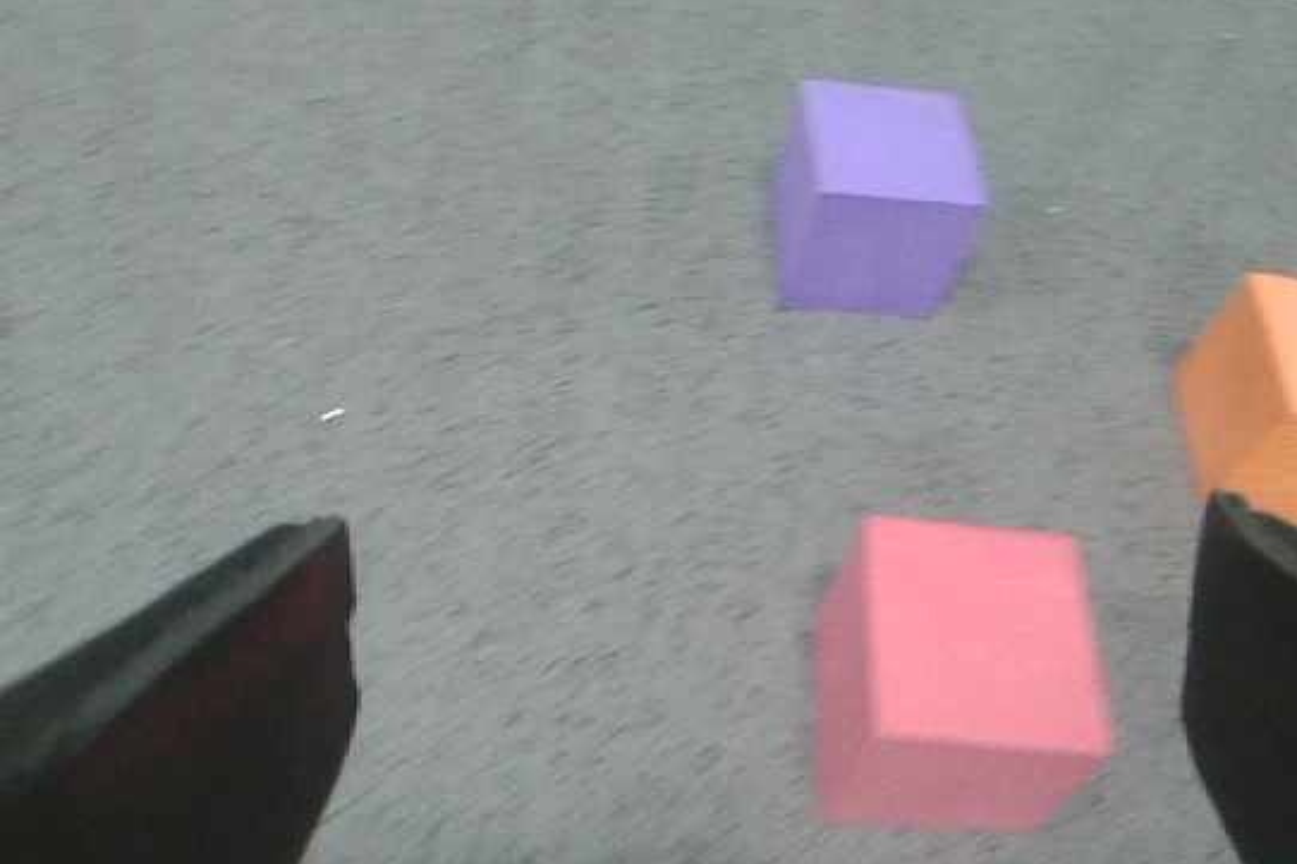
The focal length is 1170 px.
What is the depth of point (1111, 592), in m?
0.38
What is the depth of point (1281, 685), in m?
0.09
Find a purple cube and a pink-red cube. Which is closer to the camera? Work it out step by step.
Purple cube: pixel (879, 199), depth ≈ 39.8 cm
Pink-red cube: pixel (965, 719), depth ≈ 28.1 cm
Comparison: 28.1 < 39.8
Closer: pink-red cube
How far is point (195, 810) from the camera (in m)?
0.07
